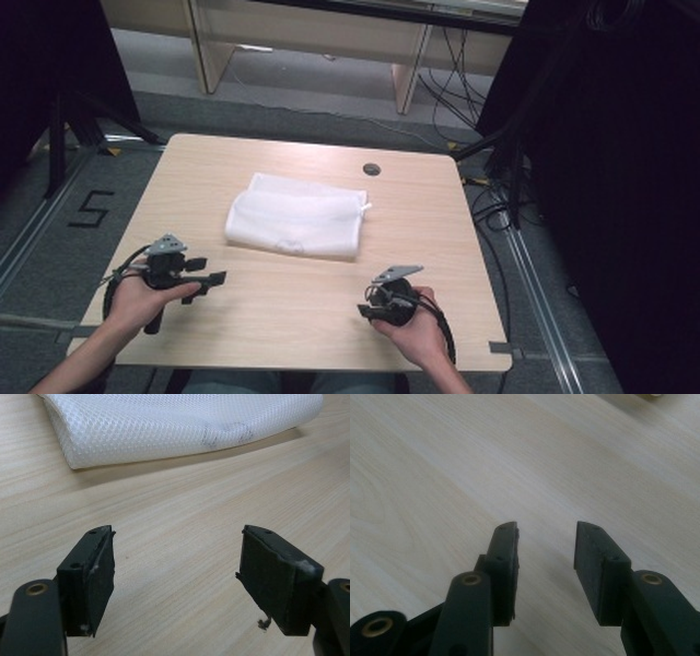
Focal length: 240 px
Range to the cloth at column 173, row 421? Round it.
0.20 metres.
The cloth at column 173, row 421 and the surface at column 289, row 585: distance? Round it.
About 0.17 metres.
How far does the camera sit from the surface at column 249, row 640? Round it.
It's about 0.14 metres away.
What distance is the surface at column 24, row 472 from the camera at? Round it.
The surface at column 24, row 472 sits about 0.16 metres away.
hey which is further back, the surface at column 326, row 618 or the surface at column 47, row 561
The surface at column 47, row 561 sits farther back.
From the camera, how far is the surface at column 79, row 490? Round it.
0.16 metres, roughly.
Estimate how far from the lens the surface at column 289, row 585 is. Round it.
Estimated at 0.07 metres.
